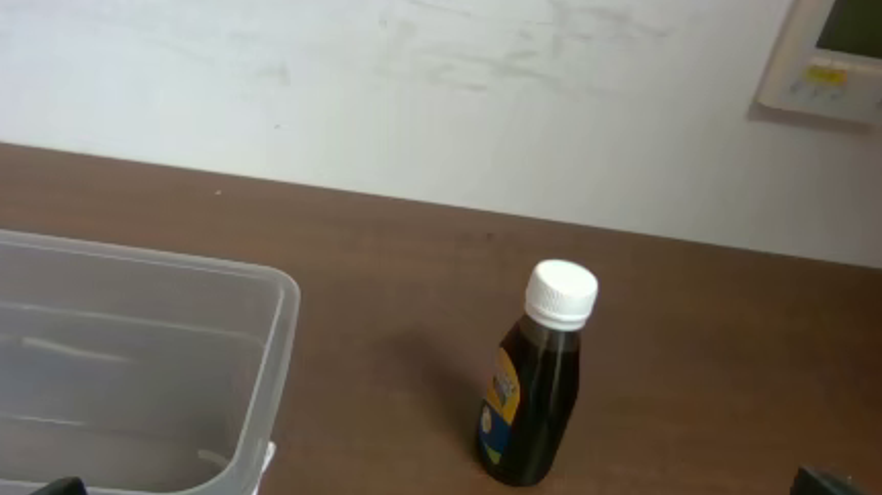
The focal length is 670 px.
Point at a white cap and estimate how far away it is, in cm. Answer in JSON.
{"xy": [565, 285], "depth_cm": 29.4}
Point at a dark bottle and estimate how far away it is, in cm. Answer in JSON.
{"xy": [528, 406], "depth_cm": 31.3}
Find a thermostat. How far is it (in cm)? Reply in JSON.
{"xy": [868, 25], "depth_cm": 58.0}
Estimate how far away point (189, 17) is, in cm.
55.6
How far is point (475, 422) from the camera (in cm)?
37.3
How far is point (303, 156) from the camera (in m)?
0.621
